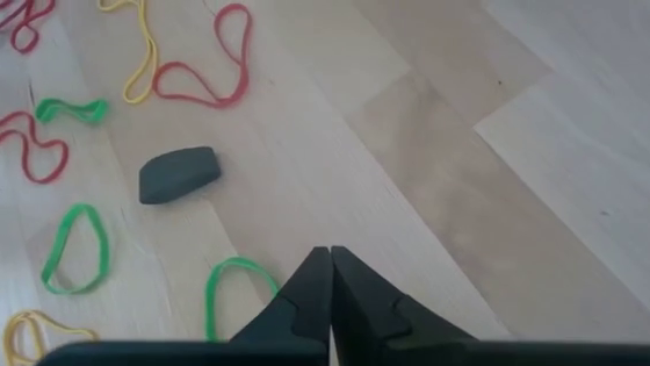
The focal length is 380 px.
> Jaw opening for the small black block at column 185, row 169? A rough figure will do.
3 centimetres or so.
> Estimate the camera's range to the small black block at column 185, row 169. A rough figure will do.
It's roughly 22 centimetres from the lens.
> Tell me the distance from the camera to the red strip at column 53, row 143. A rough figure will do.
29 centimetres, roughly.
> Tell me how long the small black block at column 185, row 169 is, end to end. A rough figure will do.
I'd guess 5 centimetres.
